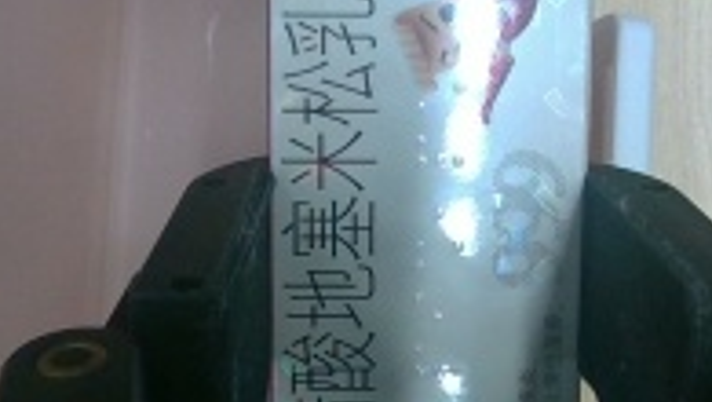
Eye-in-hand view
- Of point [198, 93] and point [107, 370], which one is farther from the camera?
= point [198, 93]
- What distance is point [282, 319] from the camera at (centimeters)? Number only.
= 8.8
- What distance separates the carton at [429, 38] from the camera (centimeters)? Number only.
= 8.4
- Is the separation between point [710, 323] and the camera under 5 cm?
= No.
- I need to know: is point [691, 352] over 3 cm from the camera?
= Yes.
